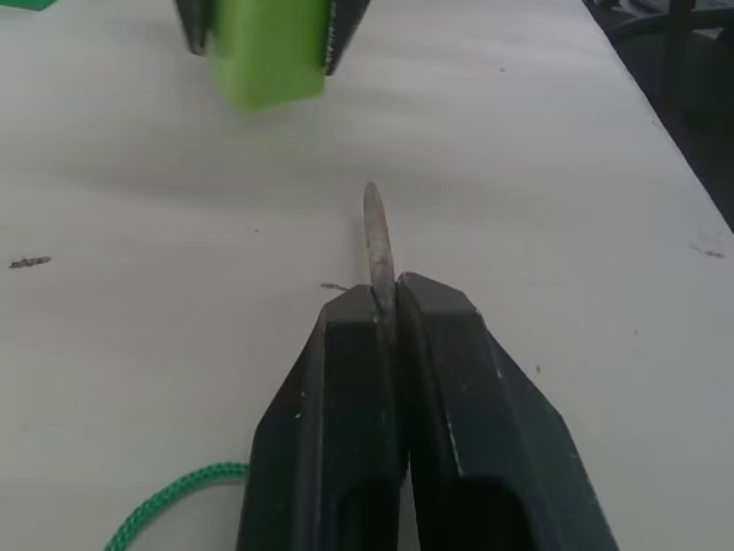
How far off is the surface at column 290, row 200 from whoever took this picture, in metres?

around 0.137 m

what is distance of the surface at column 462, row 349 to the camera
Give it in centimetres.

around 7.4 cm

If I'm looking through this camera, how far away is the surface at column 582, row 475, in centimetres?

around 6.3 cm

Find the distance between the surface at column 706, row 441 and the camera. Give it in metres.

around 0.106 m

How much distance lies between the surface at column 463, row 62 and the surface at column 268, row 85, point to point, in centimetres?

around 10.2 cm

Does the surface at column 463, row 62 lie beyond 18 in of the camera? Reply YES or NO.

NO

